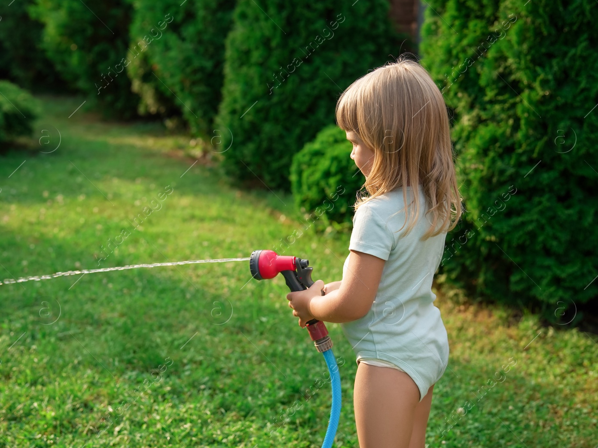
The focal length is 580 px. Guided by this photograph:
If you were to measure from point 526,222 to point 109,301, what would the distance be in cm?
287

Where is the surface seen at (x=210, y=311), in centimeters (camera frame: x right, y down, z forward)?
(-61, 60, 400)

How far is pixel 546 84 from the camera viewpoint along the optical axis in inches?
136

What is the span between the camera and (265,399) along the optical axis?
9.99 feet

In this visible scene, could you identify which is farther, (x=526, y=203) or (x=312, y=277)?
(x=312, y=277)

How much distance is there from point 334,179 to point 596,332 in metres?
2.25

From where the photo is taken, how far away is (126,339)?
359cm

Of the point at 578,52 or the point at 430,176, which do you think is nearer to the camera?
the point at 430,176

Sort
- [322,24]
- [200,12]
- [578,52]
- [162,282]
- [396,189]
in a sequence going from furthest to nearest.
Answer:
[200,12] → [322,24] → [162,282] → [578,52] → [396,189]

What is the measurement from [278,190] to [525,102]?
3.59 meters

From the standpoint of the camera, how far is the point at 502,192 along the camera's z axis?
3.69 metres

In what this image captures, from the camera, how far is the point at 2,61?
13991mm

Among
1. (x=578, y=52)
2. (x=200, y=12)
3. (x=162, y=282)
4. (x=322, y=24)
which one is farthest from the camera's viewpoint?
(x=200, y=12)

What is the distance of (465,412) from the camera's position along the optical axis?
3.03 meters

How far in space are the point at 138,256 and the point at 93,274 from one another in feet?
1.29

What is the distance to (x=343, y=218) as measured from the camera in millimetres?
5012

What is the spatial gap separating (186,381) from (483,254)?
82.6 inches

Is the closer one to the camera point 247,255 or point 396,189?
point 396,189

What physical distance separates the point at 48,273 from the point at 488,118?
337cm

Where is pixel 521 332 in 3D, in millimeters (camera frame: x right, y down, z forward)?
(1454, 710, 3768)

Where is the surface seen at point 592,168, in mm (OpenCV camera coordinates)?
(1782, -335, 3498)

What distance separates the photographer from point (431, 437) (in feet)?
9.33

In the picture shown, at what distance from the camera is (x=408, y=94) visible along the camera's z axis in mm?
1710
